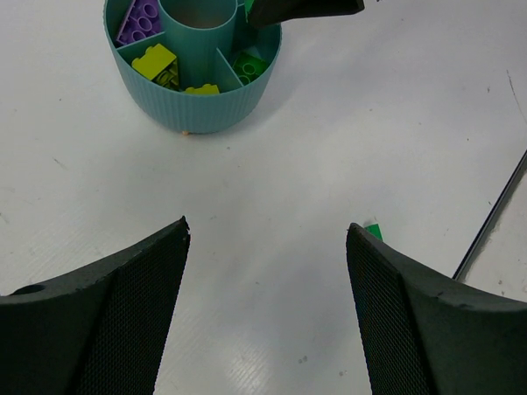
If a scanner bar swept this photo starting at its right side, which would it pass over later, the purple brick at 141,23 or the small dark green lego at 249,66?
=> The purple brick
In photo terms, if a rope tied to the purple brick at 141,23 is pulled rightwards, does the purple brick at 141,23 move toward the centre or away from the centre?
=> Toward the centre
